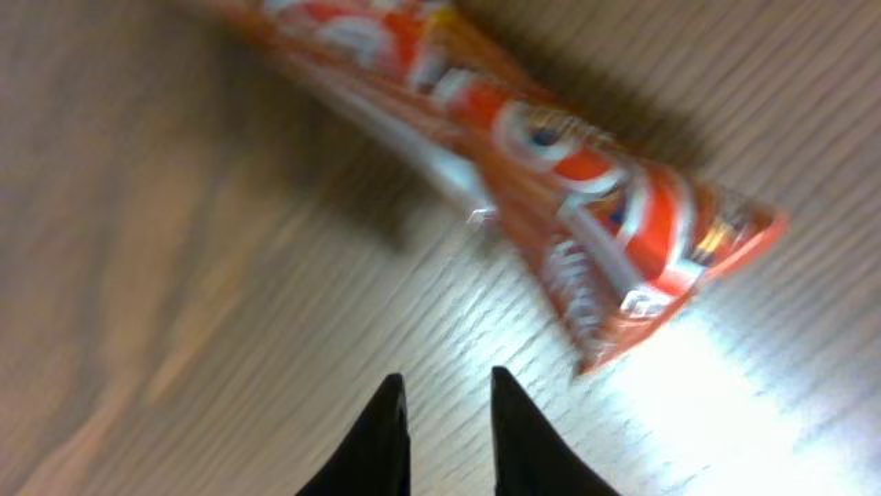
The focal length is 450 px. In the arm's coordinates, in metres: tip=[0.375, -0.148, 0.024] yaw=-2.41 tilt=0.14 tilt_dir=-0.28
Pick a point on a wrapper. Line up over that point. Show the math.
Wrapper: at (625, 232)
Spot straight below the gripper: (446, 324)
Offset right in the picture ~ 0.036 m
Offset up in the picture ~ 0.039 m
Picture right, in the arm's axes = (cos(yaw), sin(yaw)) = (cos(-2.41), sin(-2.41)) = (-0.744, -0.668)
Picture up, in the arm's axes = (-sin(yaw), cos(yaw)) = (0.668, -0.744)
Move = offset right * picture right + offset up * picture up = 0.036 * (-0.744, -0.668) + 0.039 * (0.668, -0.744) = (-0.001, -0.053) m
Goal = tip + move = (0.375, -0.148) + (-0.001, -0.053) = (0.374, -0.201) m
Distance to move = sqrt((-0.001)**2 + (-0.053)**2) = 0.053 m
Lined up to begin with (within 0.02 m)? 0.053 >= 0.02, so no
